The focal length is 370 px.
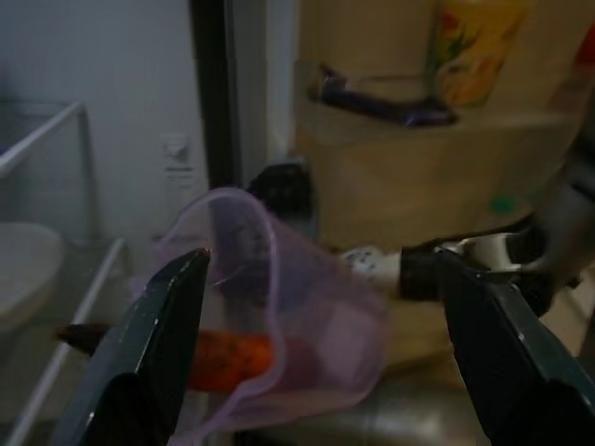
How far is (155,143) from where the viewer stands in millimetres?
436

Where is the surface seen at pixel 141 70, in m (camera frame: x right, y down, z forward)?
(-0.167, -0.164, 0.395)

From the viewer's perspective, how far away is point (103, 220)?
0.48 m

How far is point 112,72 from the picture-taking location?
1.286 feet

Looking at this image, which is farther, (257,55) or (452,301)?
(257,55)

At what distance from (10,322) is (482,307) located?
1.439ft

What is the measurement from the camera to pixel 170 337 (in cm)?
7.6

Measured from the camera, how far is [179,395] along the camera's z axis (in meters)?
0.08

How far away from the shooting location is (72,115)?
392 millimetres

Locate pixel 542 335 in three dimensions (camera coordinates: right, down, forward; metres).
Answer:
(0.046, 0.021, 0.070)

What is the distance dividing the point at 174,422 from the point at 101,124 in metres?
0.42

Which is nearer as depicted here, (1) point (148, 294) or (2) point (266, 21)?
(1) point (148, 294)

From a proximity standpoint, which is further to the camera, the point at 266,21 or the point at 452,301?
the point at 266,21

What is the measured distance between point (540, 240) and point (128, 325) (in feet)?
1.10

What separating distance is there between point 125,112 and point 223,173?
12.8cm

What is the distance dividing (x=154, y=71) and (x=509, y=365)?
16.73 inches

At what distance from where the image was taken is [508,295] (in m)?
0.08

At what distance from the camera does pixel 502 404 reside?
0.07 metres

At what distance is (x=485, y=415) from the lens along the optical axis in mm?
77

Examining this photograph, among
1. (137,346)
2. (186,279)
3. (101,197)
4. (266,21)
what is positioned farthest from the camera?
(101,197)

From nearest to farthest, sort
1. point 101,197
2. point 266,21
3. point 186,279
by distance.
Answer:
point 186,279 → point 266,21 → point 101,197

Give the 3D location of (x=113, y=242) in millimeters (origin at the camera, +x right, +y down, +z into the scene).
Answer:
(-248, 27, 498)

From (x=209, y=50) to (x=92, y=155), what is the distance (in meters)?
0.19
